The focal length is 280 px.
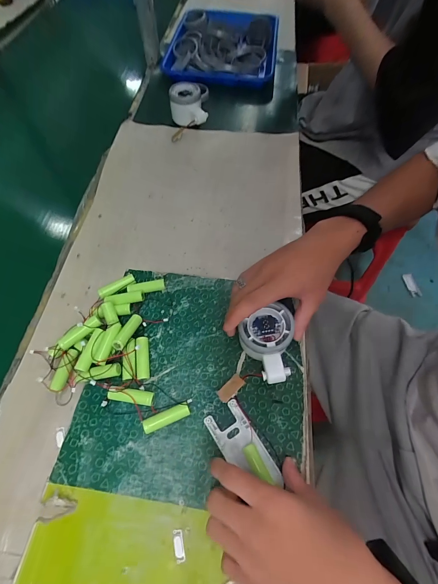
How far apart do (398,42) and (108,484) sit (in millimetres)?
732

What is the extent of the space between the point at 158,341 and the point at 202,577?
0.723 feet

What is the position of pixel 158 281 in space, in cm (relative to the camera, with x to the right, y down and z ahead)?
(-7.8, -1.4, 36.8)

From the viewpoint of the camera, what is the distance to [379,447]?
426 millimetres

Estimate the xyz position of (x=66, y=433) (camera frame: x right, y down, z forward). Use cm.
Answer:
(-16.0, 14.9, 29.7)

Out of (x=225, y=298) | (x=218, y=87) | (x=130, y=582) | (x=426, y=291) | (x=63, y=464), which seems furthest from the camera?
(x=426, y=291)

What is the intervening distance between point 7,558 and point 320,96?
103.6cm

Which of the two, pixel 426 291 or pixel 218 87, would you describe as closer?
pixel 218 87

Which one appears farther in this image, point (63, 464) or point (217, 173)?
point (217, 173)

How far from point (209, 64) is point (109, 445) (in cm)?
70.0

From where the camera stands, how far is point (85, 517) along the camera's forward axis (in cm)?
26.1

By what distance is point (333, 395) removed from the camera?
0.515 metres

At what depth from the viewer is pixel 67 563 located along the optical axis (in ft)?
0.792

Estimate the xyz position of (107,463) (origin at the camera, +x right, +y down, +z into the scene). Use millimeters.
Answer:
(-112, 173, 284)

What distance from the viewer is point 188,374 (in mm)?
326

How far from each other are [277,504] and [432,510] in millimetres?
283

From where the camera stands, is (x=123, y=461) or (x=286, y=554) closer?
(x=286, y=554)

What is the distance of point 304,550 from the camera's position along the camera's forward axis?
7.34 inches

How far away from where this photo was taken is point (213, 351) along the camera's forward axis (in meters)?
0.339

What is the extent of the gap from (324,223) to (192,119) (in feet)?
1.154

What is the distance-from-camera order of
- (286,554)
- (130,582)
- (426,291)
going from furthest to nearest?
(426,291) > (130,582) > (286,554)

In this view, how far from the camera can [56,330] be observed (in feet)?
1.178

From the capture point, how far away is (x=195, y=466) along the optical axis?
28.3cm
